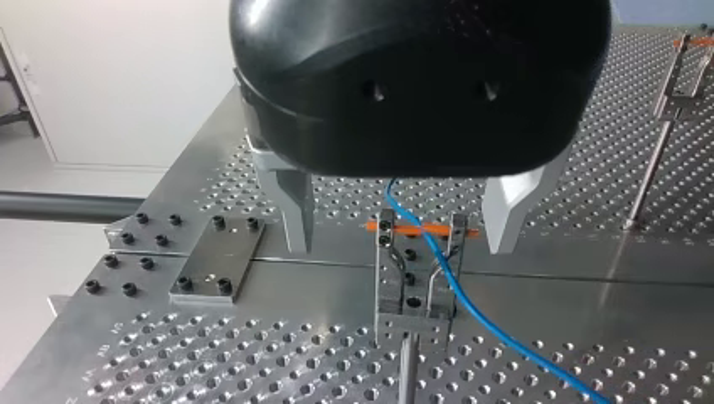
Prompt: distance from camera to the spot at [31, 118]? (in inches) Just the number.
Response: 77.4

Prompt: From the camera, how far is the spot at [68, 154]? (in inches) Just the number.
Response: 71.6

Prompt: Find the distance between the spot at [68, 154] and the spot at [398, 187]. (in inches) Just the number.
Response: 67.2

Prompt: Work out how far the spot at [209, 76] is from the camera's viewpoint. (in inches) Just the number.
Response: 62.3

Prompt: what is distance of the spot at [238, 244] to the camera
(in inches) Just the number.
Response: 17.0

